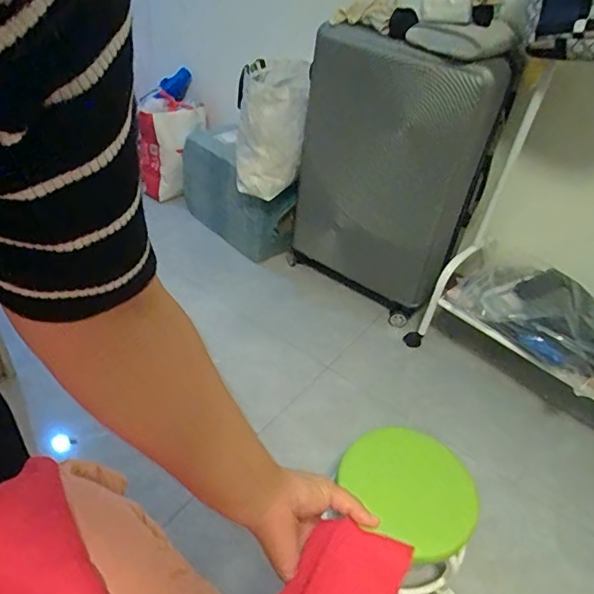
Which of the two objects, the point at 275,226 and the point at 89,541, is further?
the point at 275,226

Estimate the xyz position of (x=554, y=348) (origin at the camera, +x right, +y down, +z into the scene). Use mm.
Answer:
(592, 118, 1178)

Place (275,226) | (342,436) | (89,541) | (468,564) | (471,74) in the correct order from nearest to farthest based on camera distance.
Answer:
(89,541)
(468,564)
(471,74)
(342,436)
(275,226)

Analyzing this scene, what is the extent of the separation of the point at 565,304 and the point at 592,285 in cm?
8.9

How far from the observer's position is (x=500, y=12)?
52.67 inches

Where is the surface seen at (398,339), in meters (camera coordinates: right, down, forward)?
(0.309, 0.129, 1.566)

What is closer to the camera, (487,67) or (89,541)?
(89,541)

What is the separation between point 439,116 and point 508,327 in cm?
55.3

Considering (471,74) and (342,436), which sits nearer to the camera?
(471,74)

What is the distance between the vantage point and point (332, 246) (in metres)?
1.668

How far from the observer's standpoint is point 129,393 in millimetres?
372

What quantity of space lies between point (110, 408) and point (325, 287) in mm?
1346

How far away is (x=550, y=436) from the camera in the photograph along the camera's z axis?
1.317m

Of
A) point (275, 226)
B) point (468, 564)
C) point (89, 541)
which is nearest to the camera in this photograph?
point (89, 541)

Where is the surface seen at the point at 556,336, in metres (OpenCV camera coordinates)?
(0.599, 0.092, 1.179)

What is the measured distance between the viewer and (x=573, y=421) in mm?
1341

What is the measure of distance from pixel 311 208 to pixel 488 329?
0.692m

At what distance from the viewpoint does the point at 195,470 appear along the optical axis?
15.46 inches

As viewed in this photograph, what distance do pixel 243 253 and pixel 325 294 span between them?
35.5 cm

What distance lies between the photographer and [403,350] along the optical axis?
1.563m

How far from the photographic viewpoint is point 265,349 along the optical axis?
61.56 inches

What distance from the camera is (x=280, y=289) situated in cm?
172.3

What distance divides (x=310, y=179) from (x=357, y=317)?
1.519ft
